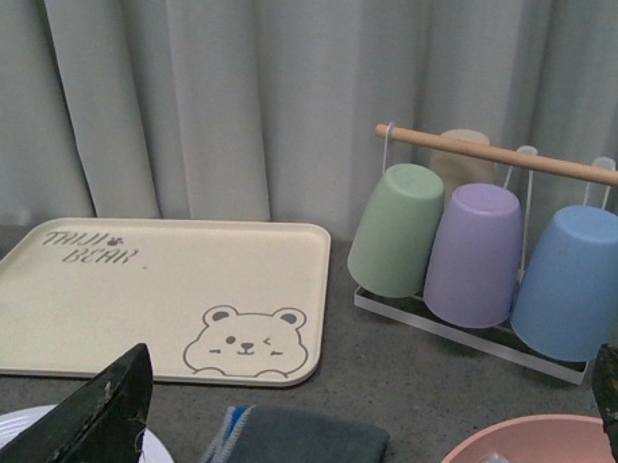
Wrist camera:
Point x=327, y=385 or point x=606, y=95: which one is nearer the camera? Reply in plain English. Pretty sure it's point x=327, y=385.
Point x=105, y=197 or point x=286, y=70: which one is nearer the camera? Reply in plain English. Pretty sure it's point x=286, y=70.
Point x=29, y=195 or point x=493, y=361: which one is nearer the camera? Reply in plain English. Pretty sure it's point x=493, y=361.
